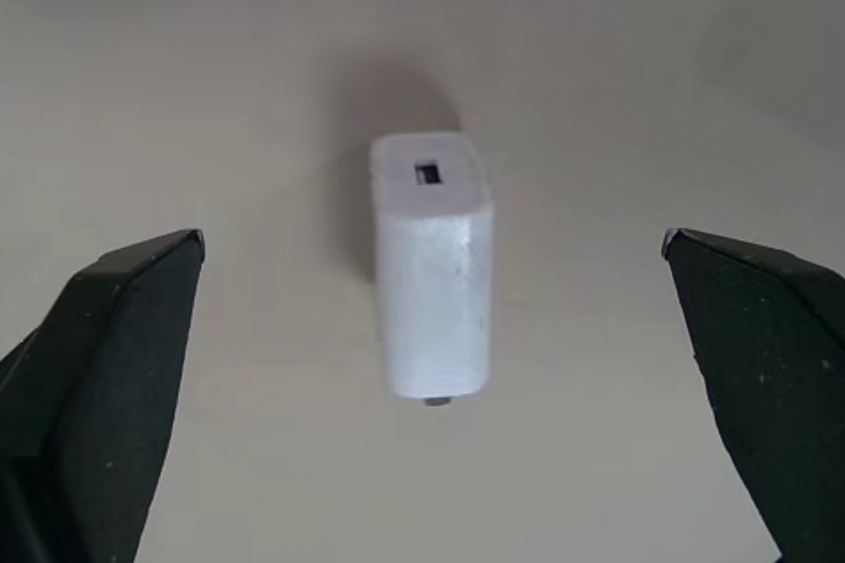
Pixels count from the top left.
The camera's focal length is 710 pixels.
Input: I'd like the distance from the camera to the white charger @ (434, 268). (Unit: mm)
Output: Approximately 129 mm.
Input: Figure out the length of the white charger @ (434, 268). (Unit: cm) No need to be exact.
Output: It comes to about 5 cm.
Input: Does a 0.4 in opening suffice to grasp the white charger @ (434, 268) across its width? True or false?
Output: false
